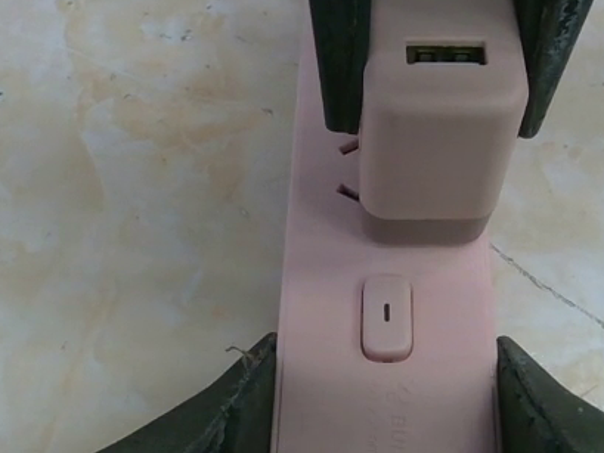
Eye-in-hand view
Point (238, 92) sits 20.5 cm from the camera.
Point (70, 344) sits 16.8 cm from the camera.
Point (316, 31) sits 10.0 cm from the camera.
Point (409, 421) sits 11.5 cm from the camera.
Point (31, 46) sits 22.3 cm from the camera.
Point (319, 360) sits 12.2 cm from the camera.
